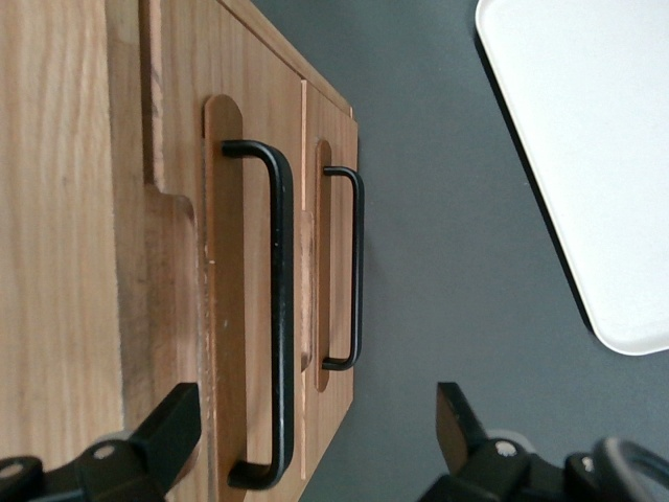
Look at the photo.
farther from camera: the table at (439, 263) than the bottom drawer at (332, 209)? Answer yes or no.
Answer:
Yes
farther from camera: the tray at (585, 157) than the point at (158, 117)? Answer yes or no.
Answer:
Yes
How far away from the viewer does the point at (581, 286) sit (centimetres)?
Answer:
40.0 centimetres
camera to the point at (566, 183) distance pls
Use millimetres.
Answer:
393 millimetres
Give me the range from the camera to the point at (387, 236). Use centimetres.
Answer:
45.2 centimetres
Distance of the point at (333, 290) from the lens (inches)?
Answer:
14.6 inches
